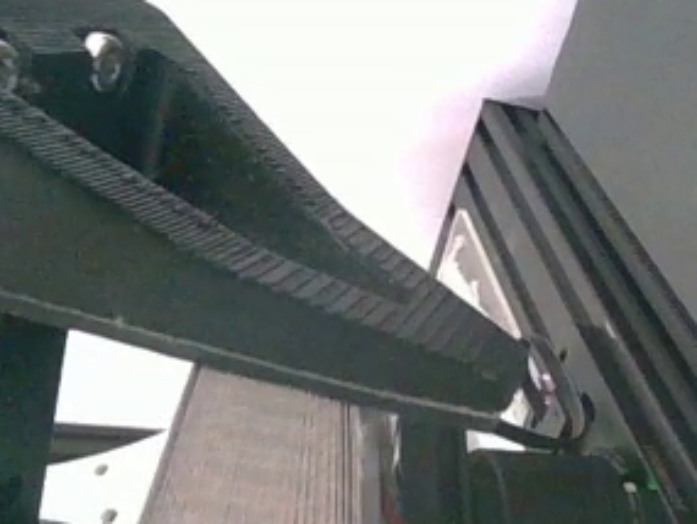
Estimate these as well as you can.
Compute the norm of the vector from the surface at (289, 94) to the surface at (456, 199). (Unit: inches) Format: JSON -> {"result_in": 4.8}
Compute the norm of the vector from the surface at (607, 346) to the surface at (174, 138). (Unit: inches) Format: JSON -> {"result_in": 11.3}
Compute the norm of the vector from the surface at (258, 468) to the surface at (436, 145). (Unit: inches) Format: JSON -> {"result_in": 20.3}
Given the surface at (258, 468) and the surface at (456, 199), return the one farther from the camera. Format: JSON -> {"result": "surface at (456, 199)"}
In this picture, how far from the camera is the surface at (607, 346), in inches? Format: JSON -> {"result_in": 15.1}
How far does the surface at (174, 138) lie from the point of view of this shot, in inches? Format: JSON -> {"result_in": 5.1}
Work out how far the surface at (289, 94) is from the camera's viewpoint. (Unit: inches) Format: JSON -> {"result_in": 21.9}
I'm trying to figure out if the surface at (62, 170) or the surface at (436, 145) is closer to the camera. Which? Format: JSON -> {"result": "surface at (62, 170)"}
